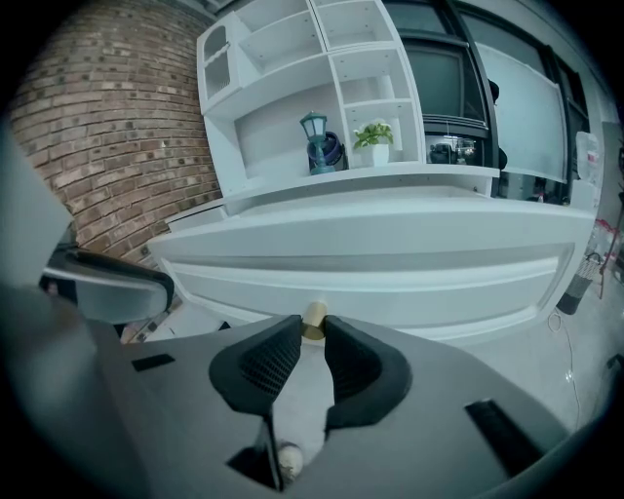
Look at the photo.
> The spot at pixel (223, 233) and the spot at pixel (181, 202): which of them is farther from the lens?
the spot at pixel (181, 202)
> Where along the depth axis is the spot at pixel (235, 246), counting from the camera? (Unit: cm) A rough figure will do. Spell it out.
thirteen centimetres
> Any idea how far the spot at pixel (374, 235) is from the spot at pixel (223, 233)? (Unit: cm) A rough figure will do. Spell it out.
thirteen centimetres
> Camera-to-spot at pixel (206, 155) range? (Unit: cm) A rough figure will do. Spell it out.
seventy-four centimetres
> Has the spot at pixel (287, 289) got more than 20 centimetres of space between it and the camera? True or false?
false
